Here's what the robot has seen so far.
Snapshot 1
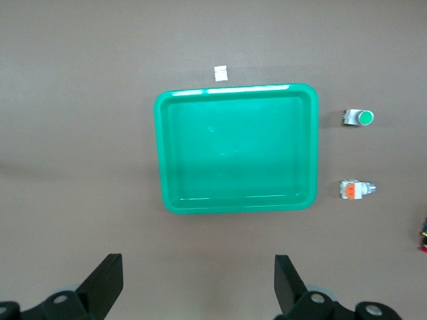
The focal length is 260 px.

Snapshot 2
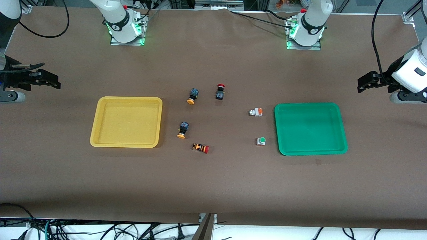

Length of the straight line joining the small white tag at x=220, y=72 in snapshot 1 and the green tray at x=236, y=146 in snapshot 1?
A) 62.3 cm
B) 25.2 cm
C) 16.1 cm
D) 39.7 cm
C
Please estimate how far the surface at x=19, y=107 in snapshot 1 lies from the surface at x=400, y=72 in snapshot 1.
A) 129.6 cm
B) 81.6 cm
B
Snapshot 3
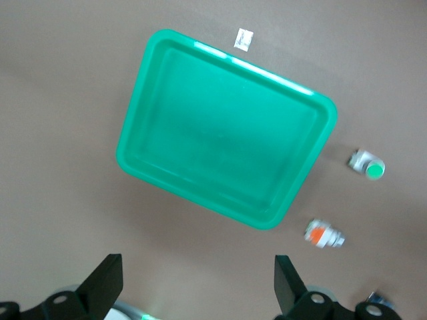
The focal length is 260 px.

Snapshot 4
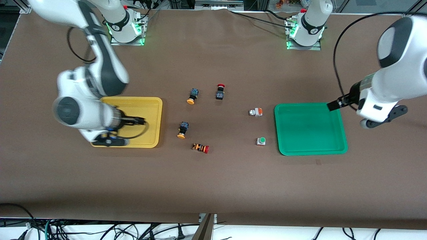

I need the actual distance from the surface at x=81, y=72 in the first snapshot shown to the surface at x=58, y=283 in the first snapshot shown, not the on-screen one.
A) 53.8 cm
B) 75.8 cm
A
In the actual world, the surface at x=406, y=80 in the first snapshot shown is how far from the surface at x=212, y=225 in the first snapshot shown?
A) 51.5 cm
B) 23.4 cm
A
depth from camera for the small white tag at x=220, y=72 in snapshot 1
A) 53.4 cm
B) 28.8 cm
A
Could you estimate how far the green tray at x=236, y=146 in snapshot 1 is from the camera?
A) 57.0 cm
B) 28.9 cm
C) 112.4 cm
A
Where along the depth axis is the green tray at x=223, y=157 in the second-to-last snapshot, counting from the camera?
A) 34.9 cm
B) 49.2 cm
B
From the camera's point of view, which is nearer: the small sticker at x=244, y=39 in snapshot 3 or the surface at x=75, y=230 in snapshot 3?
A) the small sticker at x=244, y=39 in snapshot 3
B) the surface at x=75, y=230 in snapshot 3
A
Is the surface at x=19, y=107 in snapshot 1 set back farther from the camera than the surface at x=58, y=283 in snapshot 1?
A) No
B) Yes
A
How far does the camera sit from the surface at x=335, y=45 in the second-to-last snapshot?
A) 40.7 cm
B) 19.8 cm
A
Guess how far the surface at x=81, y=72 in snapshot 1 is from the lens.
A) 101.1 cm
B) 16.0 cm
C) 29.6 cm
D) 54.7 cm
D
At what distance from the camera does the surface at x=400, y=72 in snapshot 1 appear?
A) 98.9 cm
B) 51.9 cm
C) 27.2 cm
B
